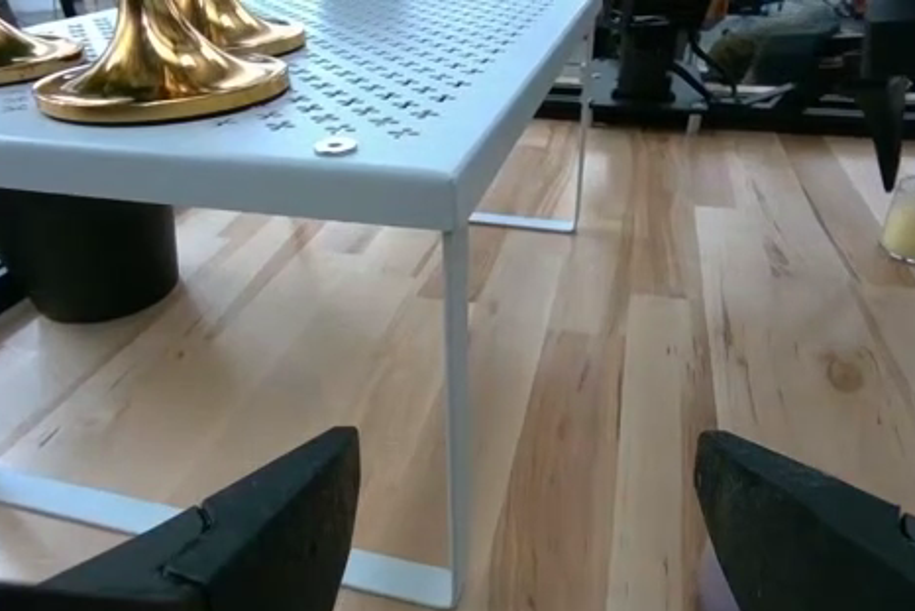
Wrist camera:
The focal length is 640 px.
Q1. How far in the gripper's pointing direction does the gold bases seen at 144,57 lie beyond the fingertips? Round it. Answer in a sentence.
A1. The along-axis distance from the fingertips to the gold bases seen at 144,57 works out to 9 cm.

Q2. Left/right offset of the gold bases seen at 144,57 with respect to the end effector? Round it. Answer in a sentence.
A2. Taken left-right from the claw, the gold bases seen at 144,57 are located 10 cm to the left.

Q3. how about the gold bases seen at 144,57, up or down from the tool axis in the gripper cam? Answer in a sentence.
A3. To point right at the gold bases seen at 144,57, the image-frame shift for the gripper is up.

